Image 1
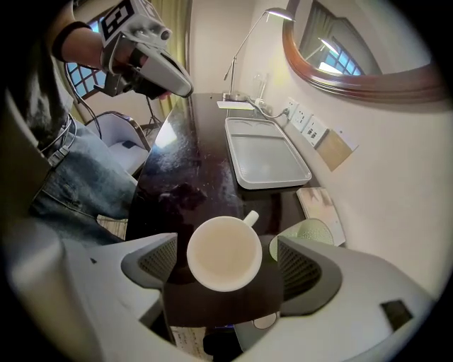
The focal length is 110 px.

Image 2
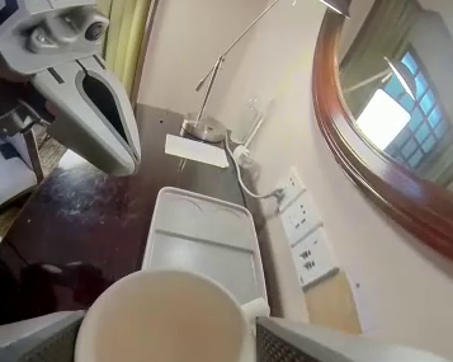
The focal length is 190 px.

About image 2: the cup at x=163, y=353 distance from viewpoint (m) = 0.072
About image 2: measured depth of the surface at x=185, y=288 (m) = 0.091
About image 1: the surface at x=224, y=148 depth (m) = 0.325
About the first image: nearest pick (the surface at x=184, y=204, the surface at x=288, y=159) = surface at x=184, y=204
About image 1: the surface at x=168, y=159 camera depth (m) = 0.282
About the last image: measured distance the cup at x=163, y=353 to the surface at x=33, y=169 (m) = 1.116
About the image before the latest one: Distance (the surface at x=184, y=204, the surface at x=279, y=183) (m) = 0.227
